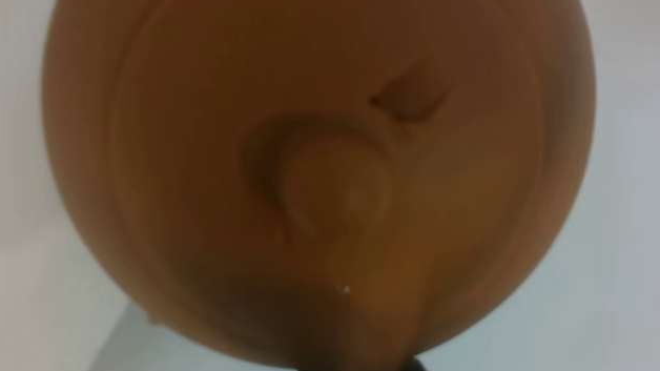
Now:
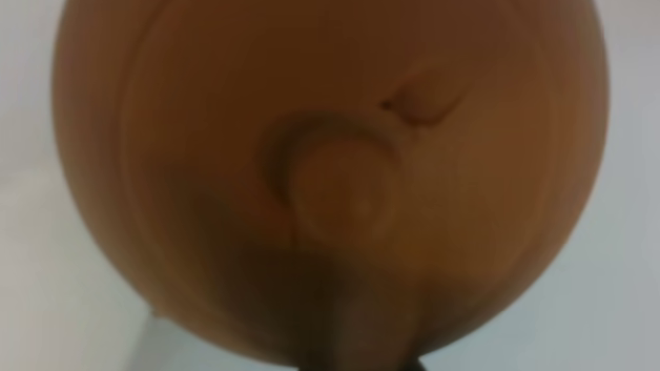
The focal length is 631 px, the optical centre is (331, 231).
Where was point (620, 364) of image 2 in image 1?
out of view
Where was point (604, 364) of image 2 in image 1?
out of view
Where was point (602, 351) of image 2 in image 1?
out of view
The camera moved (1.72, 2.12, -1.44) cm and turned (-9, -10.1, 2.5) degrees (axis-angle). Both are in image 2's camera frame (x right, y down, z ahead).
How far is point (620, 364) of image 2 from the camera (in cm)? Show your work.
Same point in image 1: out of view, so can't triangulate
Depth ≈ 26.0 cm
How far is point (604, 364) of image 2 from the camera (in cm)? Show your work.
Same point in image 1: out of view, so can't triangulate
Depth ≈ 26.1 cm
